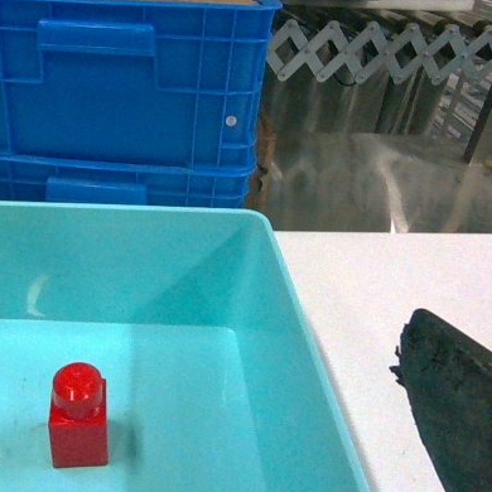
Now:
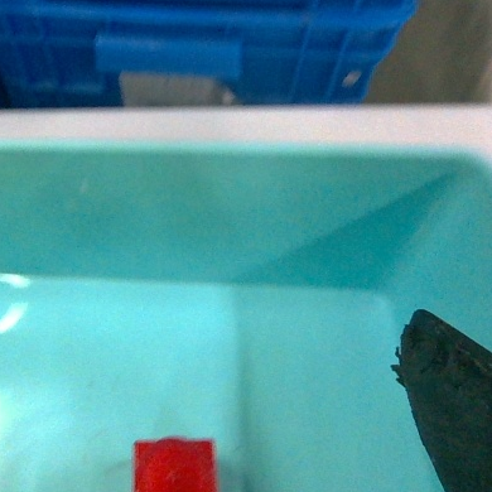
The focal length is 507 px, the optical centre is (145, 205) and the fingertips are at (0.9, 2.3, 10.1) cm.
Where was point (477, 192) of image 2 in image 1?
[261, 237]
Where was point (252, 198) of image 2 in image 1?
[138, 245]
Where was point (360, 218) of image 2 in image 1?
[203, 261]
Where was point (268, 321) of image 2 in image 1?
[153, 341]
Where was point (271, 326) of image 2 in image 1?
[155, 345]
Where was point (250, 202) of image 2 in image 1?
[137, 248]
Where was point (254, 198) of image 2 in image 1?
[139, 245]
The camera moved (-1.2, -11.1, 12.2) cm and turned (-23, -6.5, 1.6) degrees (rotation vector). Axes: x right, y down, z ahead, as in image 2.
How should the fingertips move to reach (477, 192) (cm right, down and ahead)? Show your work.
Same point in image 1: (261, 237)
Lens distortion: small
With the camera's turn undone = (261, 237) rotated by (23, 6.5, -1.6) degrees = (331, 19)
Parallax in y = 19 - 192 = -173 px
Pixels from centre = 19 - 205 = -186 px
Depth = (focal length * move down - pixels from centre * move ahead) / parallax = (507 * (-11.1) - (-186) * 12.2) / (-173) = (-5627.7 - (-2269.2)) / (-173) = -3358.5 / (-173) = 19.4 cm
Right of the camera = (x - centre x) * depth / focal length = (477 - 145) * 19.4 / 507 = 12.7 cm
Down from the camera = (y - centre y) * depth / focal length = (192 - 205) * 19.4 / 507 = -0.5 cm
From the fingertips = (right, down, depth) - fingertips = (12.7, -0.5, 19.4) - (0.9, 2.3, 10.1) = (11.8, -2.8, 9.3) cm
Would the fingertips close on that exact spot? no
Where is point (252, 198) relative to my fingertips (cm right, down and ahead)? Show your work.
Same point in image 1: (138, 245)
Lens distortion: small
With the camera's turn undone = (138, 245) rotated by (23, 6.5, -1.6) degrees = (196, 34)
Parallax in y = 34 - 198 = -164 px
Pixels from centre = 34 - 205 = -171 px
Depth = (focal length * move down - pixels from centre * move ahead) / parallax = (507 * (-11.1) - (-171) * 12.2) / (-164) = (-5627.7 - (-2086.2)) / (-164) = -3541.5 / (-164) = 21.6 cm
Right of the camera = (x - centre x) * depth / focal length = (252 - 145) * 21.6 / 507 = 4.6 cm
Down from the camera = (y - centre y) * depth / focal length = (198 - 205) * 21.6 / 507 = -0.3 cm
From the fingertips = (right, down, depth) - fingertips = (4.6, -0.3, 21.6) - (0.9, 2.3, 10.1) = (3.7, -2.6, 11.5) cm
Would the fingertips close on that exact spot? no
